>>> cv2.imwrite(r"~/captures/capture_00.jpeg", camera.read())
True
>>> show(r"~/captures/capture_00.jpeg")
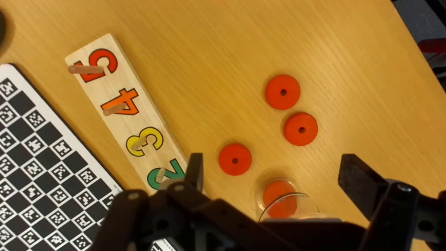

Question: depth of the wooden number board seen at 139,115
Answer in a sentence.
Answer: The depth is 26.7cm.

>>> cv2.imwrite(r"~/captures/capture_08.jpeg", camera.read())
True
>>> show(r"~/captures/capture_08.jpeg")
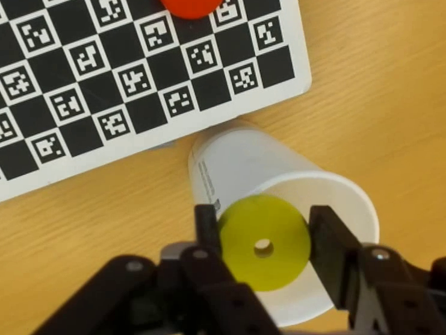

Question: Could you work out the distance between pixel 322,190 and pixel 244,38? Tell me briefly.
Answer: Looks like 9.8cm.

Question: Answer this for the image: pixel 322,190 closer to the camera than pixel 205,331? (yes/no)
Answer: No

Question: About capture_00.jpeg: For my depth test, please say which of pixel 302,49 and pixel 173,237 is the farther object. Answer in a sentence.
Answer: The farther one is pixel 302,49.

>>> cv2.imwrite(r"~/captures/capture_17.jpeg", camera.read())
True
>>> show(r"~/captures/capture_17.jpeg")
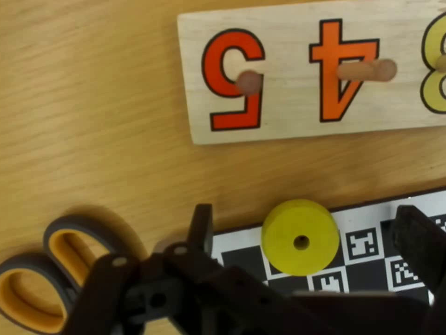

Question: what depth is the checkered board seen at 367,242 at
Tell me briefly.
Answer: About 16.6cm from the camera.

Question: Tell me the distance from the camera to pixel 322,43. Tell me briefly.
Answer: Maybe 13.7cm.

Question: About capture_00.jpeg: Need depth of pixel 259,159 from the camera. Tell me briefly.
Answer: Somewhere near 29.2cm.

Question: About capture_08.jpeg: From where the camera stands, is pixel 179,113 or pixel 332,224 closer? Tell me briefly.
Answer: Pixel 332,224, it seems.

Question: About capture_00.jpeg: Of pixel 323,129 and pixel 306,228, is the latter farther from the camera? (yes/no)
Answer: No

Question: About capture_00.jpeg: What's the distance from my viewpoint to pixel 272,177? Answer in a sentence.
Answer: I'd say 29.8cm.

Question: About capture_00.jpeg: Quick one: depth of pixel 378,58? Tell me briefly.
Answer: Around 26.6cm.

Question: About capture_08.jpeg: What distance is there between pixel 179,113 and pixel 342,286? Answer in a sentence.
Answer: It's about 14.8cm.

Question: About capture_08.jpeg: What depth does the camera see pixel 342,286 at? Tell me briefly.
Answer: Looks like 14.0cm.

